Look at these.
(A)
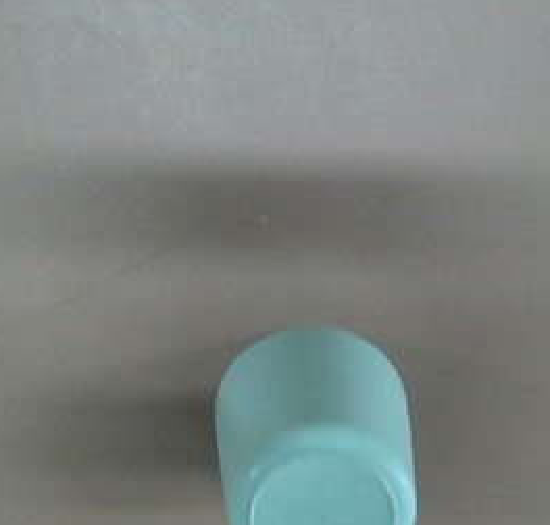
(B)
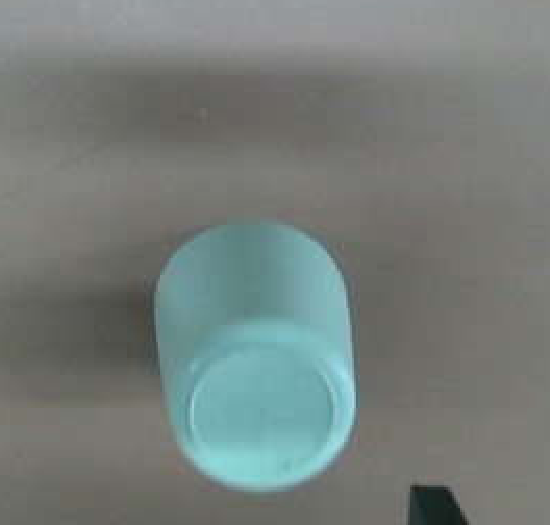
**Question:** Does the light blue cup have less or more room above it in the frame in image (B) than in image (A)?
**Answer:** Less.

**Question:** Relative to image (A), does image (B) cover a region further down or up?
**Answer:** Down.

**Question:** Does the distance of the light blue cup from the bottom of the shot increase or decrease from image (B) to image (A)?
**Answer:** Decrease.

